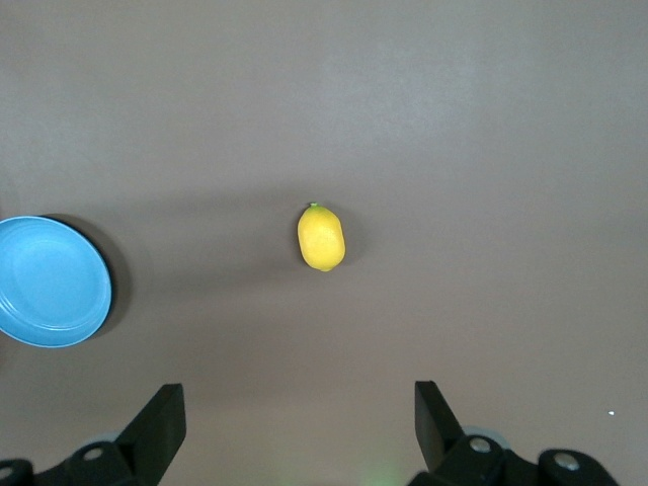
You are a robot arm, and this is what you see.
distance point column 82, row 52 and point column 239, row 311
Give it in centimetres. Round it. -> around 40 cm
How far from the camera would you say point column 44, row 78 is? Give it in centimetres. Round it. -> around 51 cm
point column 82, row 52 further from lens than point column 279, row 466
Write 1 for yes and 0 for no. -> 0
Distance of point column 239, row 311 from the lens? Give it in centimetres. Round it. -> around 59 cm
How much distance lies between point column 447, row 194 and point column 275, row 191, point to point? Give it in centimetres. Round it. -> around 24 cm
